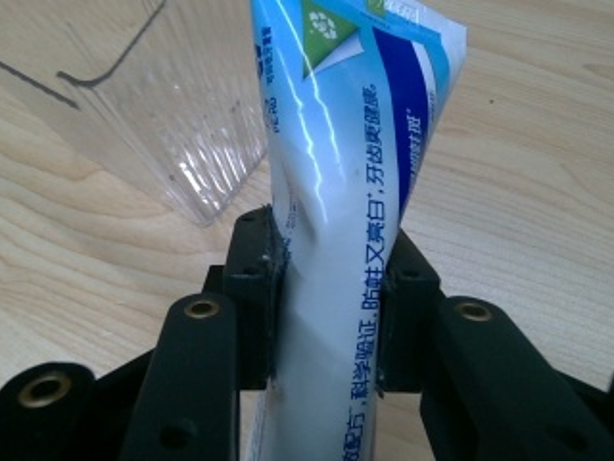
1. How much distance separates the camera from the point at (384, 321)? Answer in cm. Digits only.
8.2
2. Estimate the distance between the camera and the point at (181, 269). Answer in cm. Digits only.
19.2
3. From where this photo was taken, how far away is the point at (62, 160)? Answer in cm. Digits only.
22.1
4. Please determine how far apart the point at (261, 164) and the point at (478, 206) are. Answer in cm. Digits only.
10.5
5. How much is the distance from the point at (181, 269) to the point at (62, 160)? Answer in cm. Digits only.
9.9
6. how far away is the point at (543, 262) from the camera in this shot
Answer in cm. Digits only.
18.3
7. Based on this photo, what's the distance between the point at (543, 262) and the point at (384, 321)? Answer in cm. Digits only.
13.3
